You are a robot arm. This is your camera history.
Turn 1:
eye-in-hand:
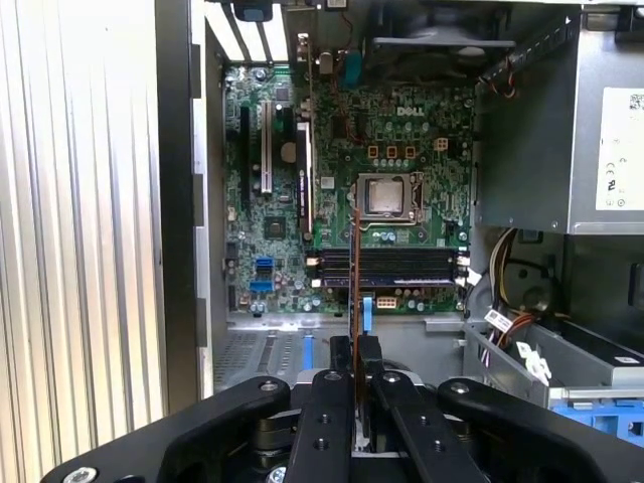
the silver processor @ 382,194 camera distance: 393 mm.
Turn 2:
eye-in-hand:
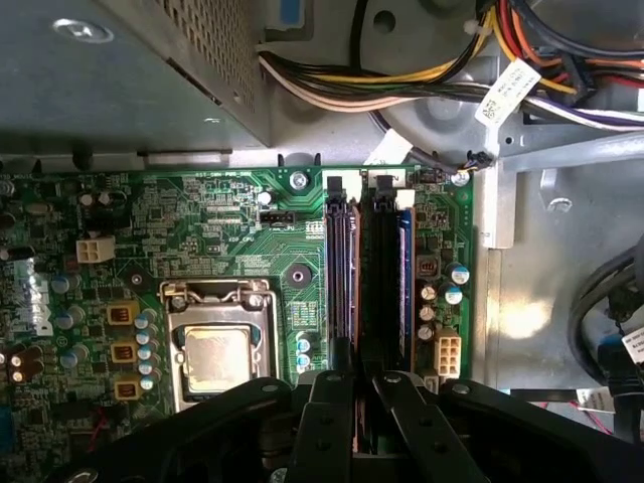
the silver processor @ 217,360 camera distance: 184 mm.
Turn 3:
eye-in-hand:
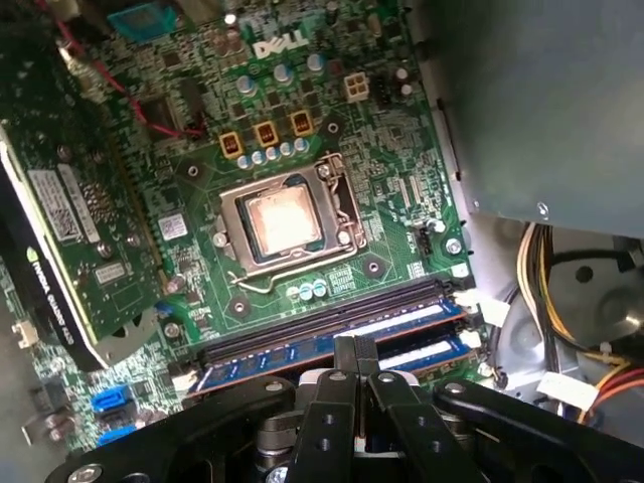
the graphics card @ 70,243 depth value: 144 mm.
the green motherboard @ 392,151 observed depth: 203 mm.
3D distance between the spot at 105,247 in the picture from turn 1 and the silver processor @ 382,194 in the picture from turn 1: 290 mm.
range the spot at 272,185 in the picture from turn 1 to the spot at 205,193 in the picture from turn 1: 153 mm.
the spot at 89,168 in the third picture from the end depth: 399 mm.
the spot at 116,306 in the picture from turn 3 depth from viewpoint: 159 mm.
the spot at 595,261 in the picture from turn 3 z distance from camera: 222 mm.
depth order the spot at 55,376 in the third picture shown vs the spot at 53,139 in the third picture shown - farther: The spot at 55,376 in the third picture shown.
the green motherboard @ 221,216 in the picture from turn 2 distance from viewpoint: 180 mm.
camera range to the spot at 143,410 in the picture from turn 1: 429 mm.
